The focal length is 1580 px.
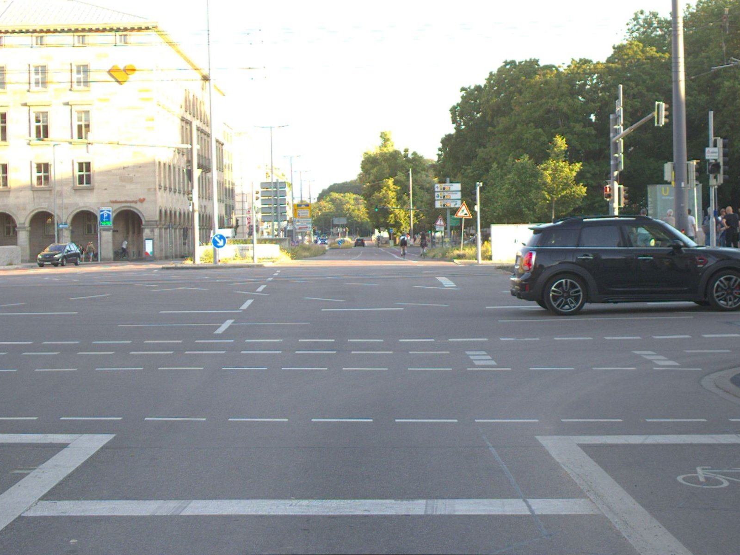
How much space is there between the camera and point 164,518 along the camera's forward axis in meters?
8.80

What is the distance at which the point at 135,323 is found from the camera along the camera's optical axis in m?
25.2

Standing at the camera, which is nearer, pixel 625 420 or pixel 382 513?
pixel 382 513

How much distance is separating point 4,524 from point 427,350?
39.8ft

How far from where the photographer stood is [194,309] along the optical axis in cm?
2884

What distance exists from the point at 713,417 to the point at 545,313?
12909 mm

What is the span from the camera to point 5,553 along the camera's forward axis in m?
7.92

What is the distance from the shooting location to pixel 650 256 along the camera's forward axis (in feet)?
84.4

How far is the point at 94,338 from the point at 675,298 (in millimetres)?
9579

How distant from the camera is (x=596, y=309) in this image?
2752cm

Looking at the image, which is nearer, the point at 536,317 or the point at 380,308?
the point at 536,317

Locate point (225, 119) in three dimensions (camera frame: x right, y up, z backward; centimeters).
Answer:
(-588, 640, -6467)

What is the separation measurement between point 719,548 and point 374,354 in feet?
38.8

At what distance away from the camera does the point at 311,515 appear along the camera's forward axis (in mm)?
8888

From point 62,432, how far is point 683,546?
602cm

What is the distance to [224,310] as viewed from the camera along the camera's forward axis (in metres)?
28.7

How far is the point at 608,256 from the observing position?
25.9m

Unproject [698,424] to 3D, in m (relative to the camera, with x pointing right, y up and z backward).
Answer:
(2.72, -1.22, -13.16)

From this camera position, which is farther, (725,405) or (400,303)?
(400,303)

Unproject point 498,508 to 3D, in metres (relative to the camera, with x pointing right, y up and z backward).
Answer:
(0.74, -1.32, -9.10)

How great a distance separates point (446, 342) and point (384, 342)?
2.77 ft

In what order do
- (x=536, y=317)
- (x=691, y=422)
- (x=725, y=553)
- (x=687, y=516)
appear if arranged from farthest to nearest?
(x=536, y=317), (x=691, y=422), (x=687, y=516), (x=725, y=553)

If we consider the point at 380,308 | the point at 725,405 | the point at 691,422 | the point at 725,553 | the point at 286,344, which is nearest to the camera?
the point at 725,553
